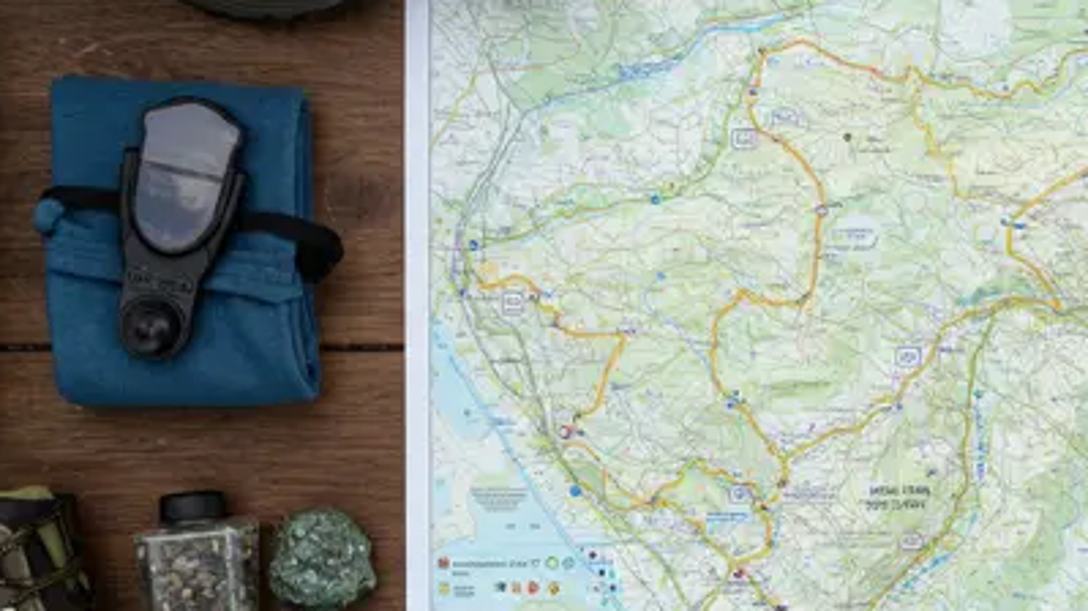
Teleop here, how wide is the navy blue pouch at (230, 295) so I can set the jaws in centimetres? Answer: 12.3
